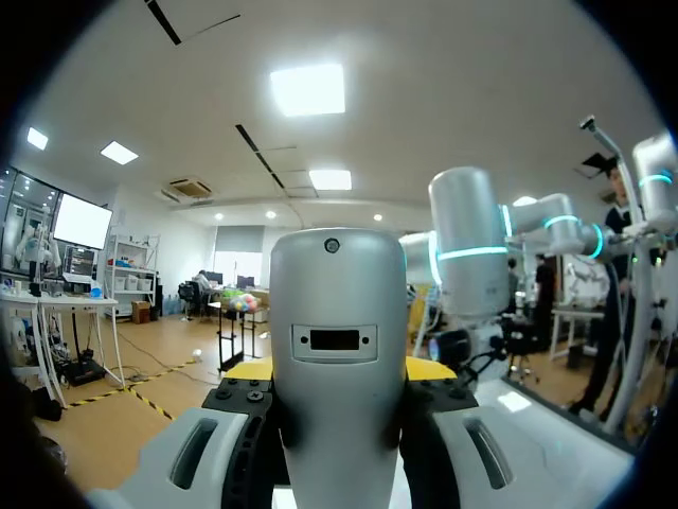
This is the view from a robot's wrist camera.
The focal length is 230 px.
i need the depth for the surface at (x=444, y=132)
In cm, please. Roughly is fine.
196 centimeters
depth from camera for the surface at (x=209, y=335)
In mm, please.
3153 millimeters
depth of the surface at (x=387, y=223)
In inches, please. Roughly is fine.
197 inches
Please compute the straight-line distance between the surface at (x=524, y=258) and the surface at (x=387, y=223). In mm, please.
3227 millimeters
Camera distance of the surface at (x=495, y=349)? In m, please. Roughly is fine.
0.20 meters
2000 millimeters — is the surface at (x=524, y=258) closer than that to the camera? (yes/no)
no
